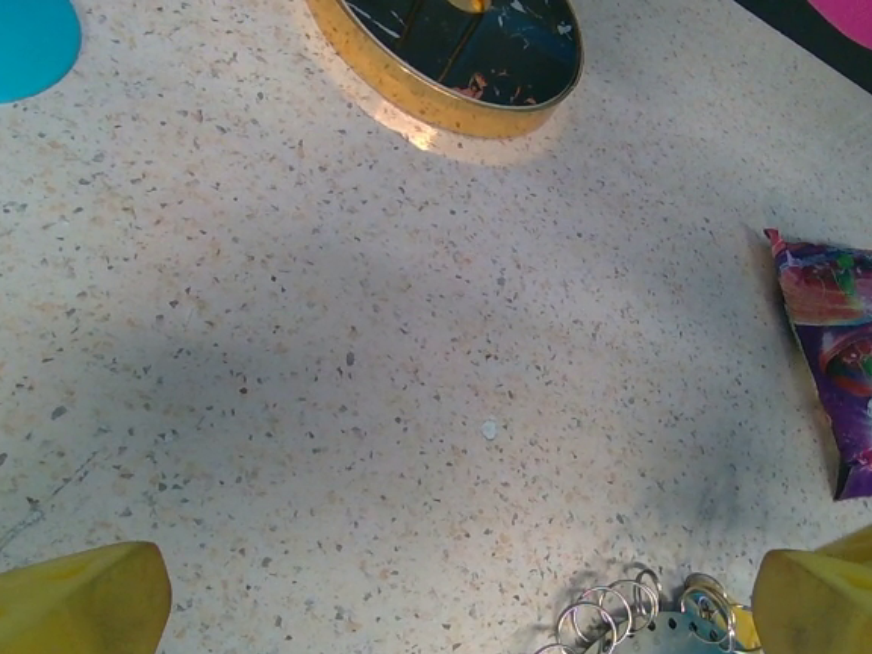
Teleop check — nudging the hand 10 cm forward, would it still be short of the candy wrapper?
Answer:
Yes
am i left of the candy wrapper
Answer:
Yes
